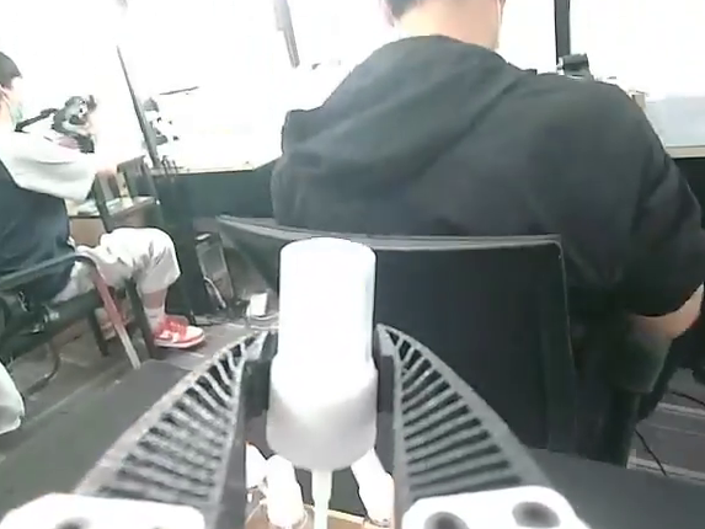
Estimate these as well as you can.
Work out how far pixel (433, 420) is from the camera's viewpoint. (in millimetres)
Depth: 99 millimetres.

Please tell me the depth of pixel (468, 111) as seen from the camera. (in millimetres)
550 millimetres.

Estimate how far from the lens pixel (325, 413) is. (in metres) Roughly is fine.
About 0.12 metres from the camera.

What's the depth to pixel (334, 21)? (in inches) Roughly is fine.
Around 87 inches.

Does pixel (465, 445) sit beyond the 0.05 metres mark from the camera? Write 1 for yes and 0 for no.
1

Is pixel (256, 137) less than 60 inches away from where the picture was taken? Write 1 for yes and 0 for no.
0

